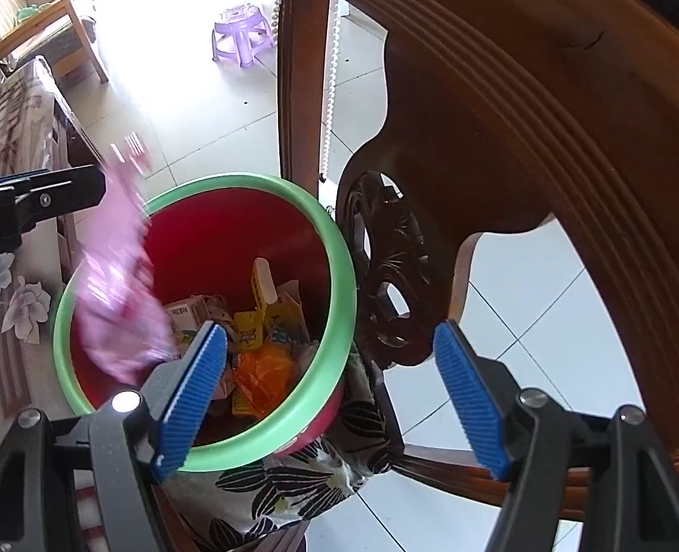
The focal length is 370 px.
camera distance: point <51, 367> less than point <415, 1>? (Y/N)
N
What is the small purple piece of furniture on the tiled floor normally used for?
It is a stool, normally used for sitting on.
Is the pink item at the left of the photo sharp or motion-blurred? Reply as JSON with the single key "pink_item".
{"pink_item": "motion-blurred"}
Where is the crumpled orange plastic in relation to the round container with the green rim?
The crumpled orange plastic is inside the round container.
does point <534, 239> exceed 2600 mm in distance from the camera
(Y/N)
N
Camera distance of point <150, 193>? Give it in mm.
1189
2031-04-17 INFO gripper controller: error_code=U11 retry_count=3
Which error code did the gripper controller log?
The gripper controller logged error code U11.
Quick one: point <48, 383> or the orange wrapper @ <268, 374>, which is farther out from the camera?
orange wrapper @ <268, 374>
